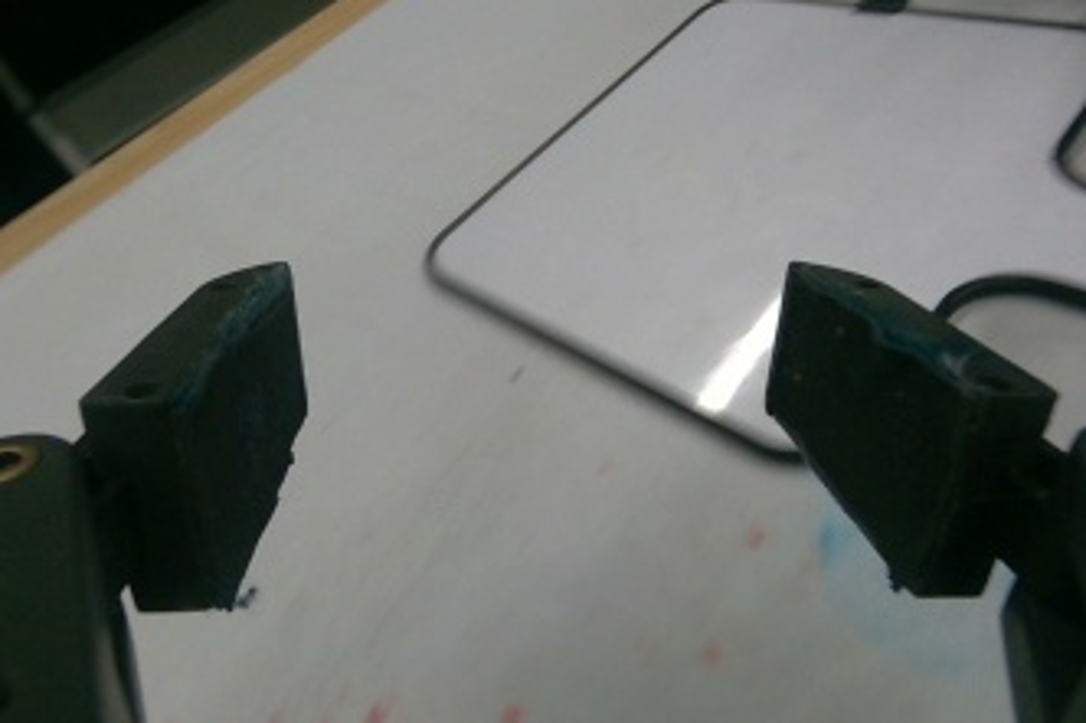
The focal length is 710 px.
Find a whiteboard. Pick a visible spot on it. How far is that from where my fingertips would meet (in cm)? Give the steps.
Where the fingertips would meet: at (532, 326), depth ≈ 10.8 cm
Whiteboard: at (773, 175), depth ≈ 24.0 cm
Ahead = object depth - fingertip depth = 24.0 - 10.8 = 13.2 cm
Right of the fingertips ≈ 8.7 cm
Down from the fingertips ≈ -5.7 cm
Total distance = √(ahead² + right² + down²) = √(13.2² + 8.7² + (-5.7)²) = 16.8 cm
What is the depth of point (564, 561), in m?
0.176
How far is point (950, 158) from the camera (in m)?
0.222
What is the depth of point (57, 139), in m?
1.424
